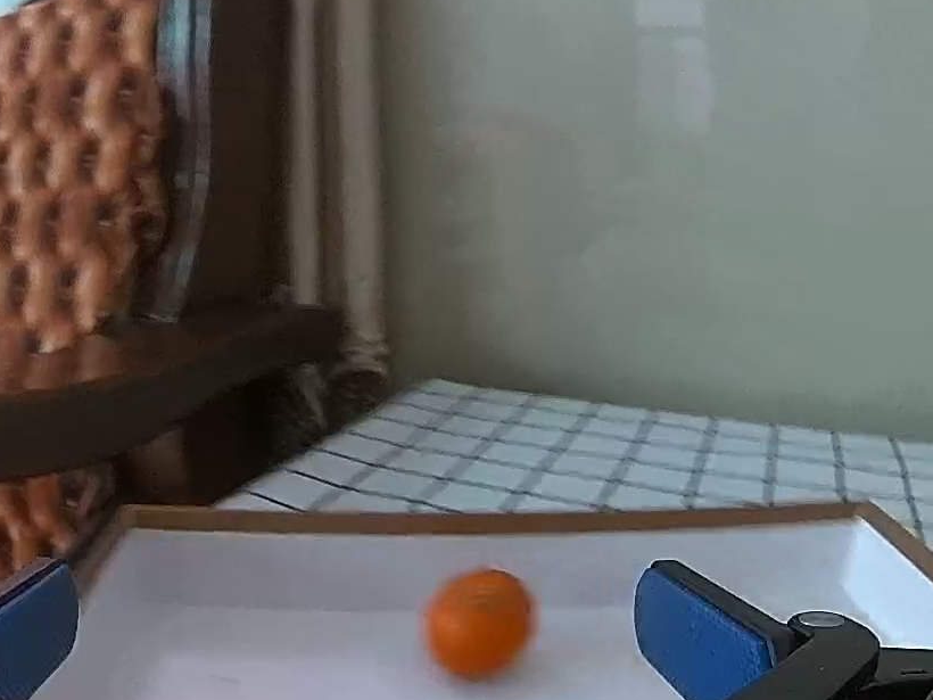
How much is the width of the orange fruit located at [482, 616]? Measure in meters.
0.042 meters
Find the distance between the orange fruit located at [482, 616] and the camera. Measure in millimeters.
290 millimeters
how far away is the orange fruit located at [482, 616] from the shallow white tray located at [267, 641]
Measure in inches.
3.5 inches
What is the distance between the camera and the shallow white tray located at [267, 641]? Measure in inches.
12.8 inches
